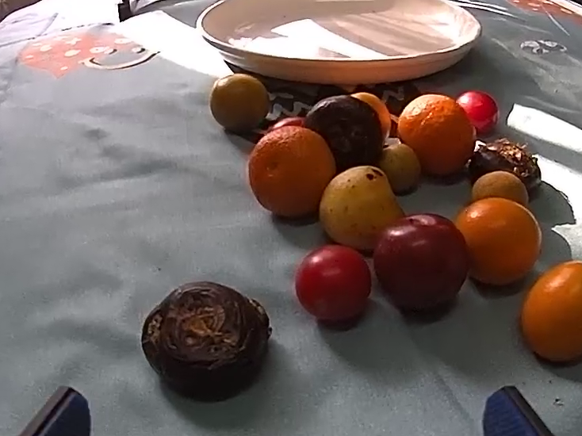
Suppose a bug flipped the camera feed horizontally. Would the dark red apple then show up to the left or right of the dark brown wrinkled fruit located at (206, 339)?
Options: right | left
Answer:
left
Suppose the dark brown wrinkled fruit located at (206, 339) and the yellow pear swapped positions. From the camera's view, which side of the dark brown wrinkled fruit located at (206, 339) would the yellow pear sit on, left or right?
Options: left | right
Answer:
left
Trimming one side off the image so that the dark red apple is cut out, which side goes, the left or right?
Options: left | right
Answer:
right
